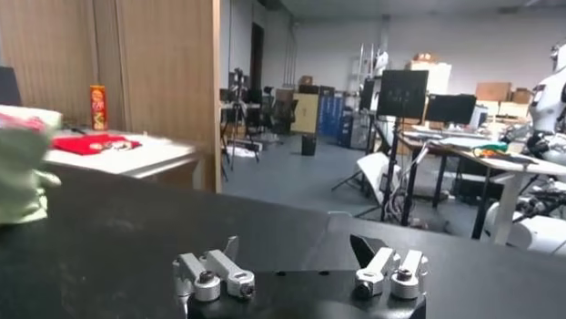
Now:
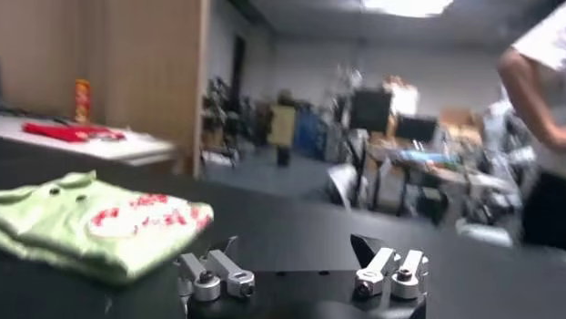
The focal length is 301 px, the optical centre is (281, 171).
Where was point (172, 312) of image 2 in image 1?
on the gripper
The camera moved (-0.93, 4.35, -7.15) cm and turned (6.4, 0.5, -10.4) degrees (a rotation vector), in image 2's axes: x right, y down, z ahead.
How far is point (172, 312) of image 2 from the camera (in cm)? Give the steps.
Match in image 1: it moves with the camera, so can't triangulate
Estimated depth ~ 28.1 cm
